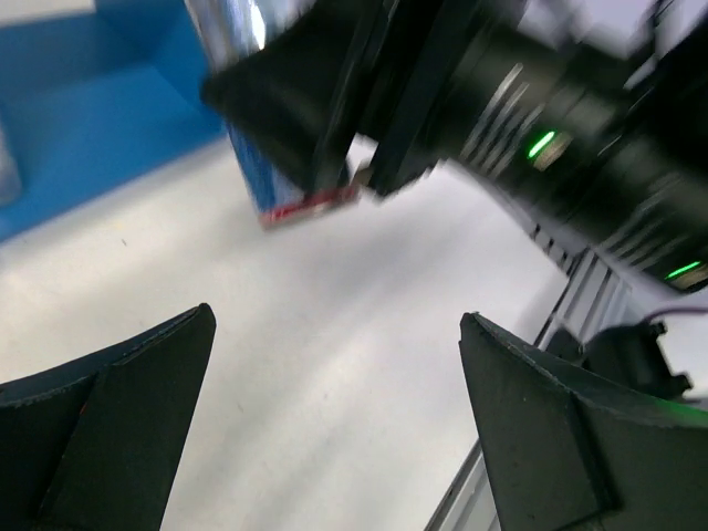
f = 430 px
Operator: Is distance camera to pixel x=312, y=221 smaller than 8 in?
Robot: Nope.
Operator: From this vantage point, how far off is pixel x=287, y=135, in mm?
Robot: 169 mm.
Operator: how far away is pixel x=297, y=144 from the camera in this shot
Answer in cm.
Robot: 16.7 cm.
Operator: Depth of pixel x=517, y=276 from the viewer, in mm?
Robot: 573 mm.
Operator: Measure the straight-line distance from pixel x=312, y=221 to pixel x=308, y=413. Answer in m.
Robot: 0.201 m.
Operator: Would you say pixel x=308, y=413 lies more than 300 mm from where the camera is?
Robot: Yep.
